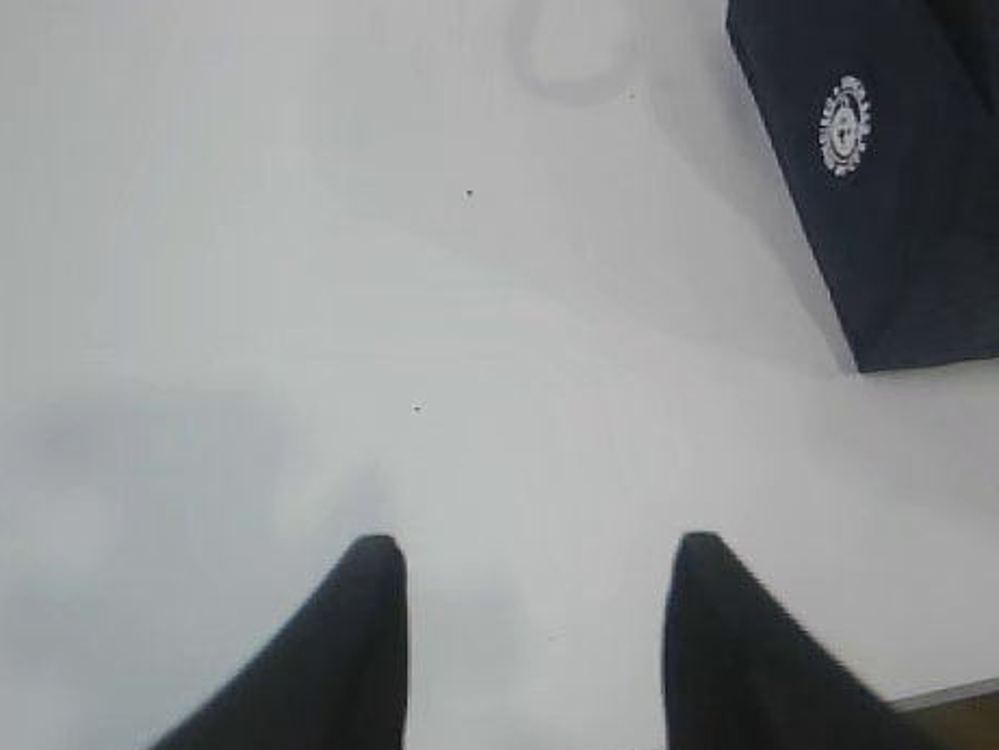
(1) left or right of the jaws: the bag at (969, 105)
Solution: right
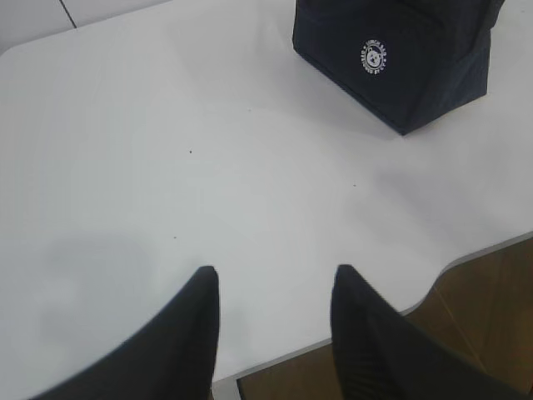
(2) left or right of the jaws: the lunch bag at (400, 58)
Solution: right
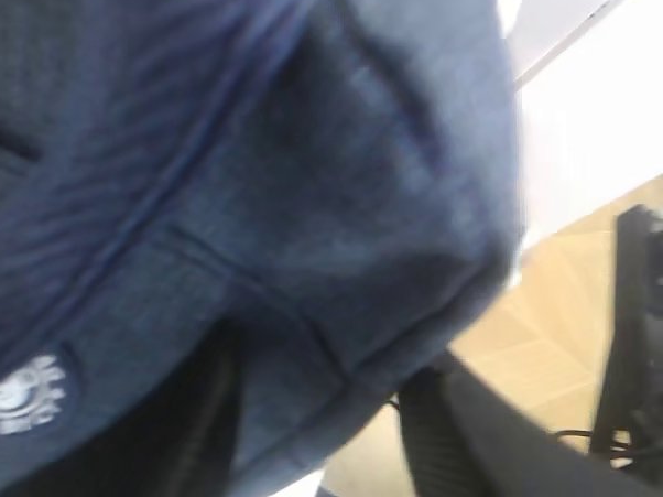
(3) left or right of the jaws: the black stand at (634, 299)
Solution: right
